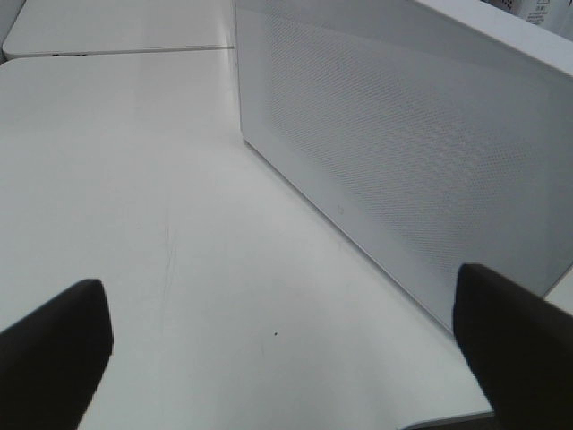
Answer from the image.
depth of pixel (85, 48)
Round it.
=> 70cm
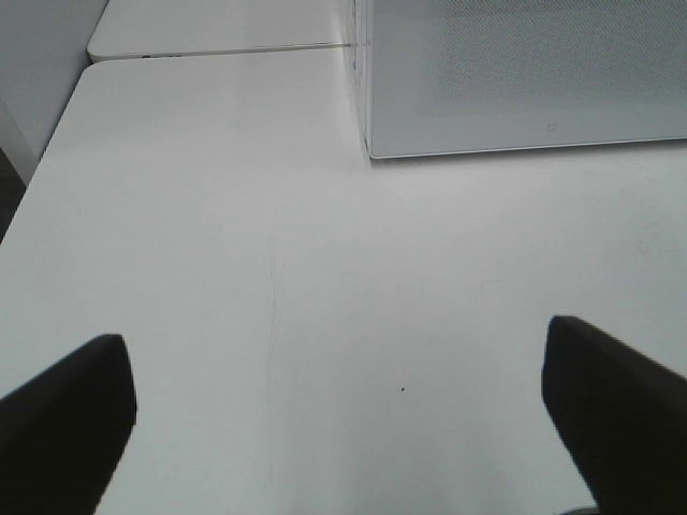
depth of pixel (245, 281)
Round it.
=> 46cm
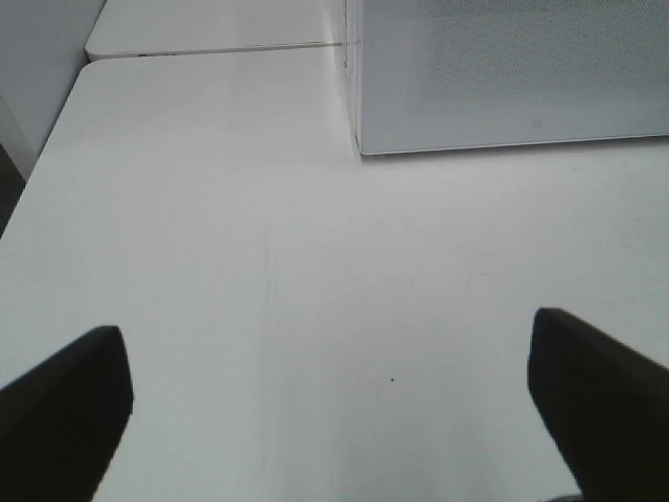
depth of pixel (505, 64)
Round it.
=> 46cm
